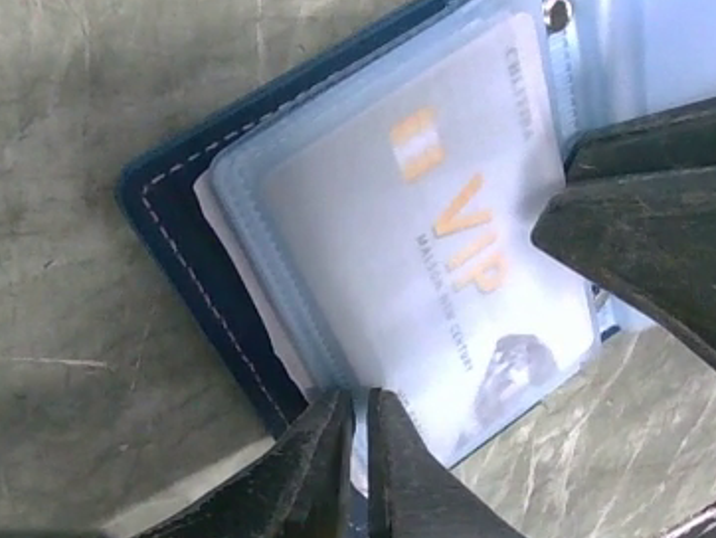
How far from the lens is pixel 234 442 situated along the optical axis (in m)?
0.147

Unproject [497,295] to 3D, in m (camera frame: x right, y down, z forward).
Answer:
(0.029, 0.006, 0.158)

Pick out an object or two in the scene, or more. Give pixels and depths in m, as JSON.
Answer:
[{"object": "pale credit card", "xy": [451, 258], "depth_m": 0.149}]

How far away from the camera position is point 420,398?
0.157 meters

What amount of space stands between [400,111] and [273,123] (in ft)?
0.077

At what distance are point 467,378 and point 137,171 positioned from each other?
82 millimetres

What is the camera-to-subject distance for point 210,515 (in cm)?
8.8

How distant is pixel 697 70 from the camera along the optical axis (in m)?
0.167

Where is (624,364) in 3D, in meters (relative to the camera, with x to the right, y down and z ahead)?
(0.072, 0.026, 0.205)

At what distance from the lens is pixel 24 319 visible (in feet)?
0.385

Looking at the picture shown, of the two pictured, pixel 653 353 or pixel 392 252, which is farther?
pixel 653 353

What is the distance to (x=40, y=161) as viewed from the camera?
0.110 m

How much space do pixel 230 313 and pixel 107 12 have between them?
2.00 inches

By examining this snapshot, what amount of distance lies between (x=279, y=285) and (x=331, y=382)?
2.4cm

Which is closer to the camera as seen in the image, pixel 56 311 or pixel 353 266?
pixel 56 311

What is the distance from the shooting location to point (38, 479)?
0.422 feet

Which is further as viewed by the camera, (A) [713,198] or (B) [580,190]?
(B) [580,190]

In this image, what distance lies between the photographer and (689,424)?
0.779 ft
